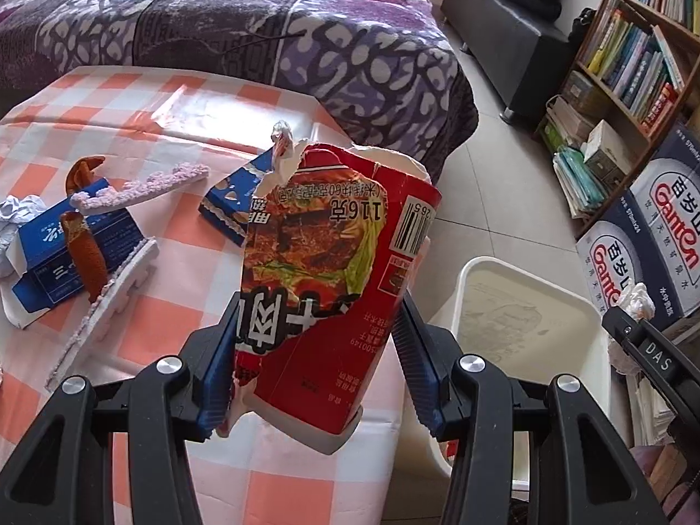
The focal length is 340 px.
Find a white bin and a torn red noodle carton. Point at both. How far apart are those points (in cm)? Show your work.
White bin: at (536, 330), depth ≈ 35.4 cm
Torn red noodle carton: at (338, 223), depth ≈ 8.5 cm
Offset across the image ≈ 30.8 cm
Depth offset = 35.4 − 8.5 = 26.9 cm
Total distance = √(offset across the image² + depth offset²) = √(30.8² + 26.9²) = 40.9 cm
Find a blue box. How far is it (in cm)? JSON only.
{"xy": [51, 278], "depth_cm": 20.4}
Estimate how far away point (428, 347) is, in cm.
8.3
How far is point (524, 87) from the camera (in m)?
0.956
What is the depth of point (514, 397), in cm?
6.3
